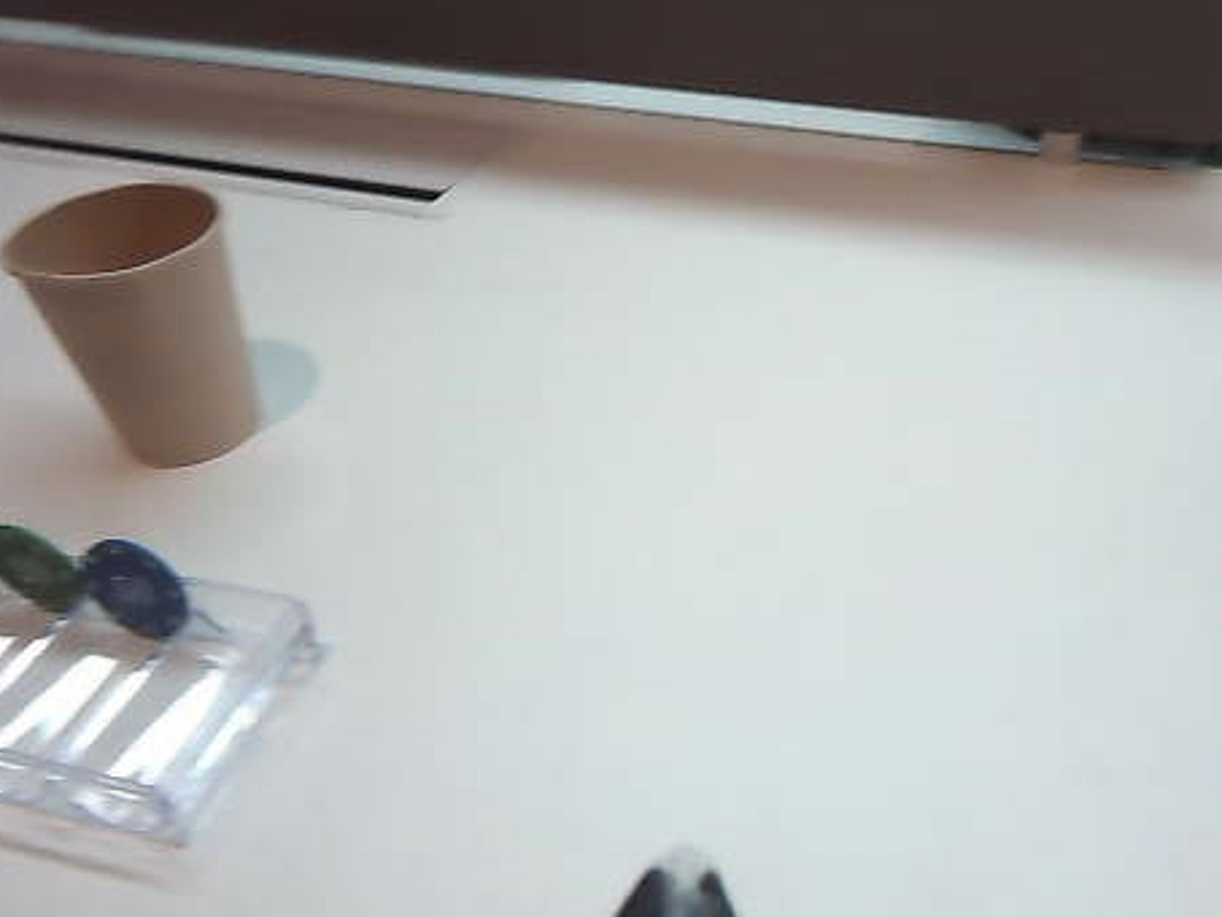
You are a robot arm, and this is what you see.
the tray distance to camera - 394mm.
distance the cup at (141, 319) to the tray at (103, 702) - 135mm.
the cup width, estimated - 68mm.
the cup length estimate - 111mm.
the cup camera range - 443mm.
